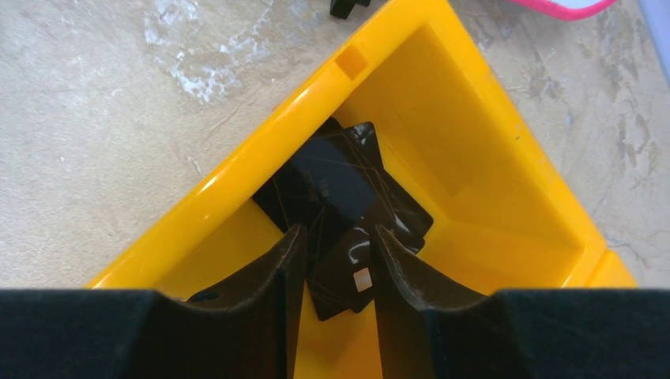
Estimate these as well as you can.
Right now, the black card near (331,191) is 1.8 cm from the gripper tips.
